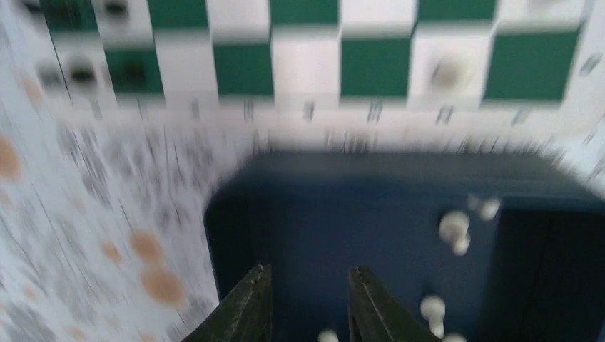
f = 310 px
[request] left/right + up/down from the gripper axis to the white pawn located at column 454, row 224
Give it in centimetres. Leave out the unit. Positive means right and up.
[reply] +8.9, -3.7
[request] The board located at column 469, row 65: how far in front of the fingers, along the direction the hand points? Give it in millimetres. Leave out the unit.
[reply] 92
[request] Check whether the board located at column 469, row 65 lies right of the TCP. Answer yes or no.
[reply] Yes.
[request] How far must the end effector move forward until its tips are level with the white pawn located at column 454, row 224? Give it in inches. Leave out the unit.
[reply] 3.3
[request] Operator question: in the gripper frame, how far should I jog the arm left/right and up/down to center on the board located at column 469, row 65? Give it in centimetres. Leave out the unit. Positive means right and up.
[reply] +8.1, +5.4
